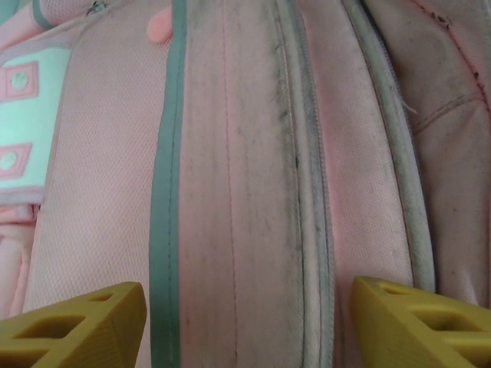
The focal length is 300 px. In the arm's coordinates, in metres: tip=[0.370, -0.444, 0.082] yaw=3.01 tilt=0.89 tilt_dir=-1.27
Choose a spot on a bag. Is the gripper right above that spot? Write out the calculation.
Bag: at (245, 153)
Going straight down, the gripper lands at: (246, 291)
Gap right in the picture: about 0.002 m
Gap up in the picture: about 0.045 m
Picture right, in the arm's axes = (cos(yaw), sin(yaw)) = (cos(3.01), sin(3.01)) = (-0.991, 0.131)
Picture up, in the arm's axes = (-sin(yaw), cos(yaw)) = (-0.131, -0.991)
Move = gap right * picture right + gap up * picture up = 0.002 * (-0.991, 0.131) + 0.045 * (-0.131, -0.991) = (-0.008, -0.044) m
Goal = tip + move = (0.370, -0.444) + (-0.008, -0.044) = (0.362, -0.488) m
Distance to move = sqrt((-0.008)^2 + (-0.044)^2) = 0.045 m
Lined up (within 0.02 m)? 0.045 >= 0.02, so no
